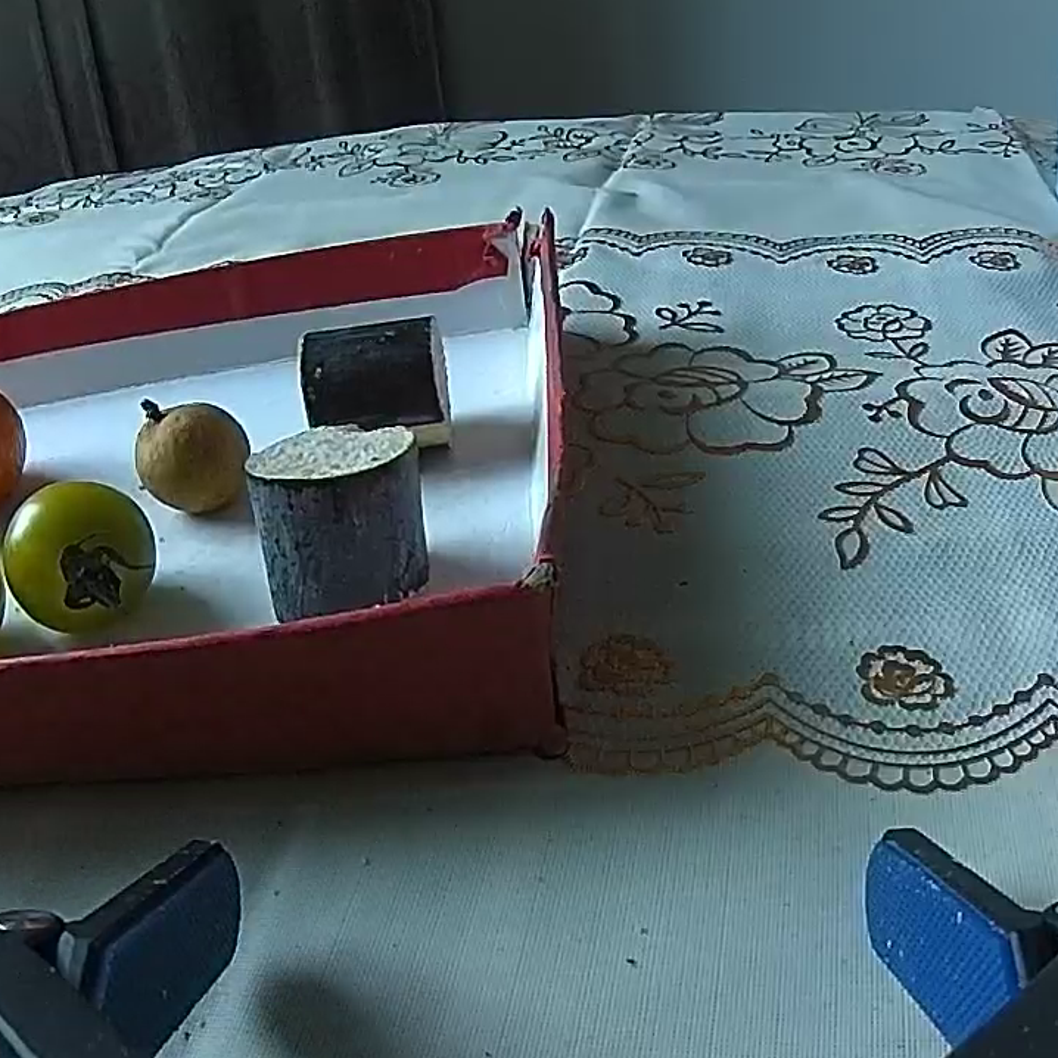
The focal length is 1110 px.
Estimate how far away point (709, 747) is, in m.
0.188
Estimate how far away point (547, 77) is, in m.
1.207
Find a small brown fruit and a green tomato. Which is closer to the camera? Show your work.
Small brown fruit: at (192, 453), depth ≈ 25.6 cm
Green tomato: at (77, 551), depth ≈ 21.4 cm
Depths: 21.4 < 25.6
Answer: green tomato
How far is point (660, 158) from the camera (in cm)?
51.0
